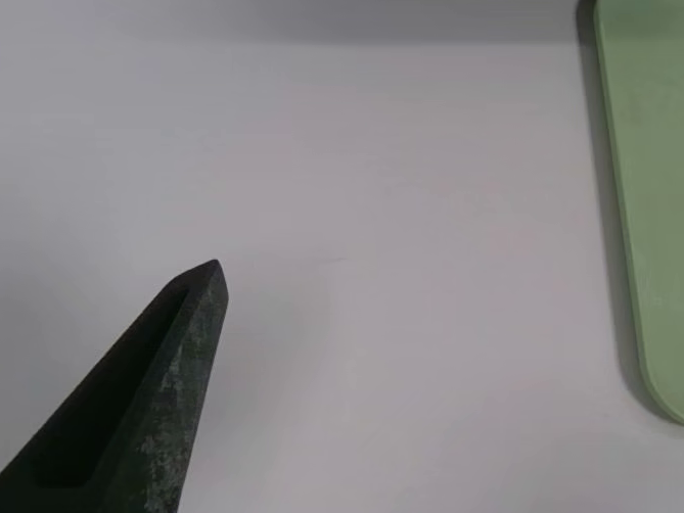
Which one is more in the foreground, the spot at pixel x=85, y=364 or the spot at pixel x=435, y=16? Tell me briefly. Answer: The spot at pixel x=85, y=364, I think.
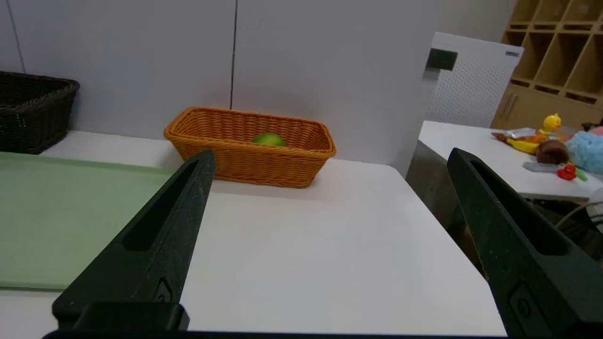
Which one is more in the foreground, the spot at pixel x=426, y=295 or the spot at pixel x=579, y=115? Tell me briefly. Answer: The spot at pixel x=426, y=295, I think.
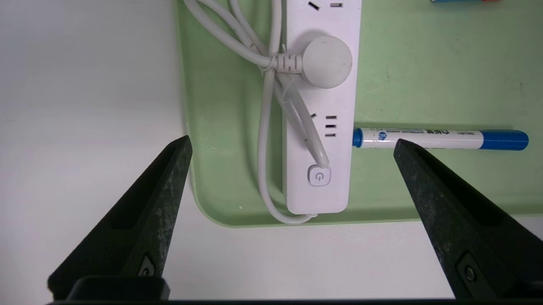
Which one is more in the foreground, the spot at pixel x=363, y=147 or the spot at pixel x=345, y=248? Tell me briefly. Answer: The spot at pixel x=363, y=147, I think.
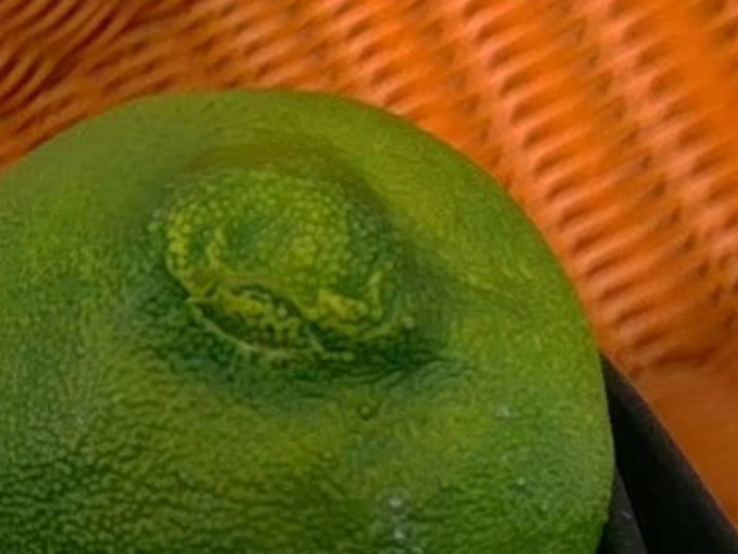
Which one is more in the foreground, the spot at pixel x=674, y=300 or the spot at pixel x=515, y=435? Tell me briefly. Answer: The spot at pixel x=515, y=435, I think.
